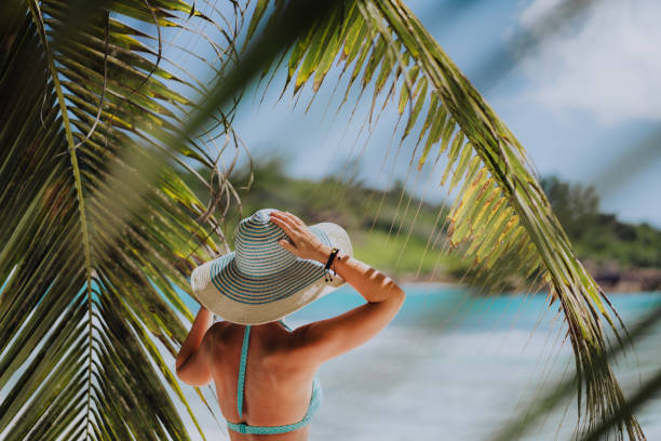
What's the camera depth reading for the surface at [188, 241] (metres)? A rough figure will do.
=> 2.6 m
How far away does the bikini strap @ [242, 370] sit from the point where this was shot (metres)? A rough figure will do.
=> 2.3 m
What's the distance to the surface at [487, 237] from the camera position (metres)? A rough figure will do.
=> 2.3 m
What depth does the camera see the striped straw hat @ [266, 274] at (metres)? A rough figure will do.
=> 2.3 m
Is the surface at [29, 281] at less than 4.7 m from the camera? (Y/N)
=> Y
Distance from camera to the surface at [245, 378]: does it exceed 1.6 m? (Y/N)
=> Y
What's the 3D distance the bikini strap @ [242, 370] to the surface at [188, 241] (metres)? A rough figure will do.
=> 0.5 m
